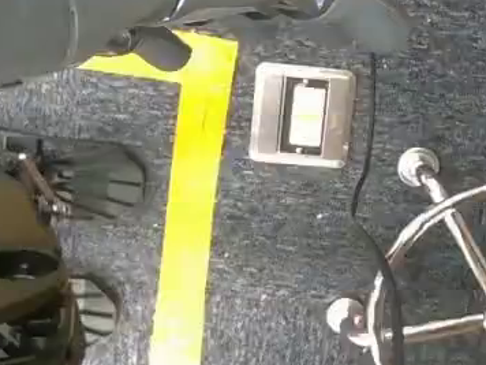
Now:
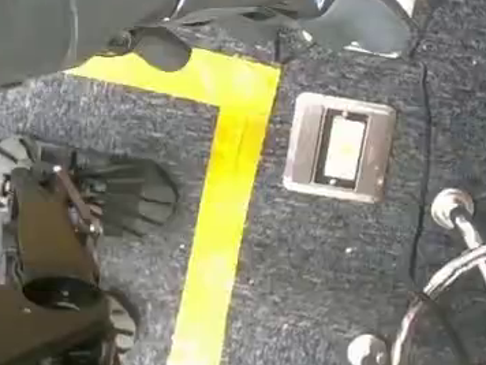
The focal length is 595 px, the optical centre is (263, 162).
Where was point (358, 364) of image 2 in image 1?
[337, 327]
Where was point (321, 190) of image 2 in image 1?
[287, 159]
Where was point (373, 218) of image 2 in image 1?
[341, 182]
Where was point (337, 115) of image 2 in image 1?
[298, 83]
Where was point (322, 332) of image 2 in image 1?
[301, 299]
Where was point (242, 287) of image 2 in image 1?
[218, 261]
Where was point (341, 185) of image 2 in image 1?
[307, 152]
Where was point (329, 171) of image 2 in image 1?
[294, 139]
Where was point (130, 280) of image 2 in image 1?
[107, 264]
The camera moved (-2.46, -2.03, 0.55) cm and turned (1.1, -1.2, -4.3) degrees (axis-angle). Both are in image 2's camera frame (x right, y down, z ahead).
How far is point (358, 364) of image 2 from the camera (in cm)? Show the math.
In image 1: (337, 327)
Lens distortion: small
Corrected for the turn = (337, 327) rotated by (-1.1, 1.2, 4.3) degrees = (337, 345)
Disparity in x = 337 - 358 = -21 px
Pixels from centre = 337 - 263 = 74 px
Depth = (focal length * move right - pixels from centre * move ahead) / disparity = (595 * (-2.46) - 74 * 0.55) / (-21) = (-1463.7 - 40.7) / (-21) = -1504.4 / (-21) = 71.6 cm
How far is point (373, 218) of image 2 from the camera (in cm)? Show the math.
In image 1: (341, 182)
Lens distortion: small
Corrected for the turn = (341, 182) rotated by (-1.1, 1.2, 4.3) degrees = (352, 200)
Disparity in x = 352 - 373 = -21 px
Pixels from centre = 352 - 263 = 89 px
Depth = (focal length * move right - pixels from centre * move ahead) / disparity = (595 * (-2.46) - 89 * 0.55) / (-21) = (-1463.7 - 48.95) / (-21) = -1512.65 / (-21) = 72.0 cm
